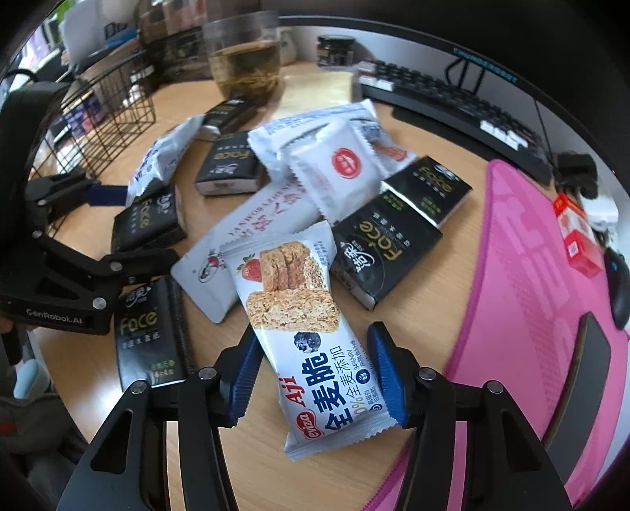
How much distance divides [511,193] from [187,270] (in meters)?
0.290

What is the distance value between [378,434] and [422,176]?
0.167 metres

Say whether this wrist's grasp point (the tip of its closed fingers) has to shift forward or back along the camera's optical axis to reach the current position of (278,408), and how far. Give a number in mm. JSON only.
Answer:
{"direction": "back", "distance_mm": 21}

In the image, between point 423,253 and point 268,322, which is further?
point 423,253

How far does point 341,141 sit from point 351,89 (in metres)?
0.126

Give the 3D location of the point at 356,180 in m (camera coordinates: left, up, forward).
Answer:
(-0.028, 0.056, 0.153)

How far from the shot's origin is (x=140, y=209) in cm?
14.3

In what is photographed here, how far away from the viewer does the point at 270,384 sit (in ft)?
0.374

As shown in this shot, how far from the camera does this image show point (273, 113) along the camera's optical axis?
200mm

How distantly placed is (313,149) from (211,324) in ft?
0.401

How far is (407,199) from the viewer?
14.3cm

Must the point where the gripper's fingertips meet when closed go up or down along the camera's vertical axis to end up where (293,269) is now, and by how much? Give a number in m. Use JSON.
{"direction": "up", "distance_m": 0.034}

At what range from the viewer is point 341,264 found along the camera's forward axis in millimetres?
122

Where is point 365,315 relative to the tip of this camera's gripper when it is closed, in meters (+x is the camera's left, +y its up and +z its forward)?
(-0.028, 0.008, 0.001)

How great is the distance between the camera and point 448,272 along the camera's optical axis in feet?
0.467

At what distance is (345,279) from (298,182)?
80mm

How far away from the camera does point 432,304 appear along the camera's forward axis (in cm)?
13.3

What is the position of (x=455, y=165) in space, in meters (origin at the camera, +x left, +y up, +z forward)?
(-0.139, 0.098, 0.195)

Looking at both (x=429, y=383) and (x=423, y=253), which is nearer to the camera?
(x=429, y=383)

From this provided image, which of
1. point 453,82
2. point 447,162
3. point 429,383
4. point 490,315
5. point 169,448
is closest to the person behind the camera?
point 429,383

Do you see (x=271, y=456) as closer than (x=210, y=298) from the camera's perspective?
Yes

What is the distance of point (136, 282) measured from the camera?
0.367 ft

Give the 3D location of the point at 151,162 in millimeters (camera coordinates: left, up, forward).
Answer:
(125, 78, 144)

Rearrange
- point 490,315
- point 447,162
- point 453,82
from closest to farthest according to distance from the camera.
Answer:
point 490,315, point 447,162, point 453,82

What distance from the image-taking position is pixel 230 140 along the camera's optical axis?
0.575 feet

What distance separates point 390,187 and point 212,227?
4.90 inches

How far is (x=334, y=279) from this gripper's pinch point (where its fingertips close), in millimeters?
32
